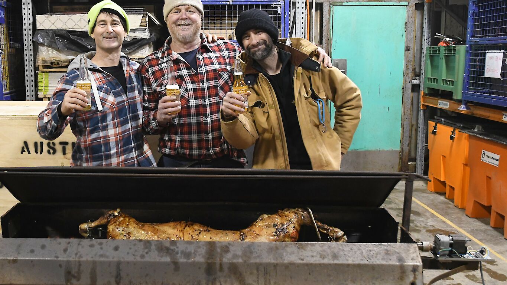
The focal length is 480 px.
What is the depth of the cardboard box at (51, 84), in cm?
490.6
